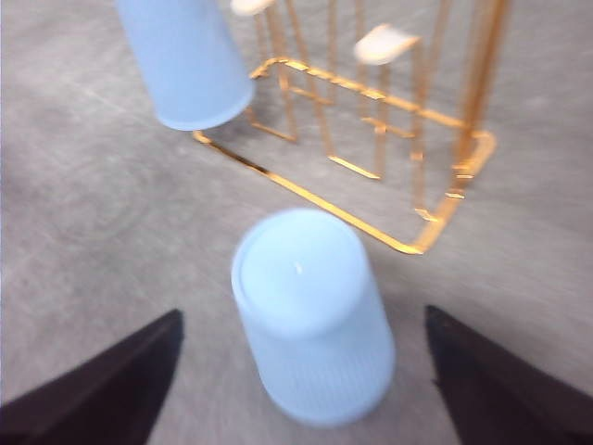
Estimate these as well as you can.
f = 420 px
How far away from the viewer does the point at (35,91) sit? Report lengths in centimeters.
45.2 cm
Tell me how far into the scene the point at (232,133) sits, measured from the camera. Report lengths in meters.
0.378 m
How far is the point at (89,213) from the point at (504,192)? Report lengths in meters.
0.325 m
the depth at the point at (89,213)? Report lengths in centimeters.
34.6 cm
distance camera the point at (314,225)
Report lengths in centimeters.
18.1 cm
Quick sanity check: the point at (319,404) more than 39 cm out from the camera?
no
